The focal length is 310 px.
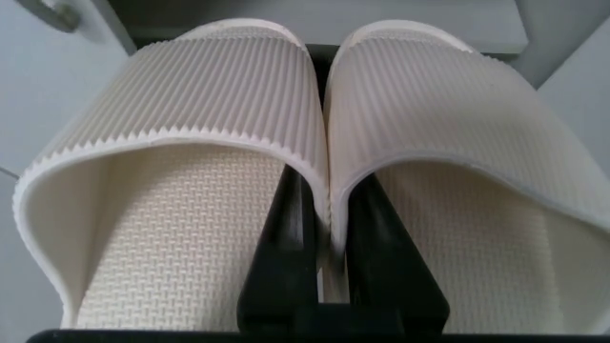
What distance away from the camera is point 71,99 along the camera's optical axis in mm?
264

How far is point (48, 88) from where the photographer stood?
25.2cm

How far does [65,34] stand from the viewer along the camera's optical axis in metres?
0.202

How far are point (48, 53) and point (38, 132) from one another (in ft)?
0.468

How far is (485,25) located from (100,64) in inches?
12.45

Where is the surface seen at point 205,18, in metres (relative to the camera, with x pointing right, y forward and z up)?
(-0.087, 0.277, 0.134)

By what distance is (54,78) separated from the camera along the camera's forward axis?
9.51 inches

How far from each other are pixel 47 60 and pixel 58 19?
0.184 ft

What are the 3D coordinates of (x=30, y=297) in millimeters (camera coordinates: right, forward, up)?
(-691, 791, -327)

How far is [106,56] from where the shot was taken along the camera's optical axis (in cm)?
21.6

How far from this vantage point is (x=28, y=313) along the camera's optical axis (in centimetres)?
77.8

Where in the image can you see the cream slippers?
[219, 105]

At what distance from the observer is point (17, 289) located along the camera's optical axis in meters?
0.800

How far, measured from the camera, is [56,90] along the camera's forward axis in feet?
0.833
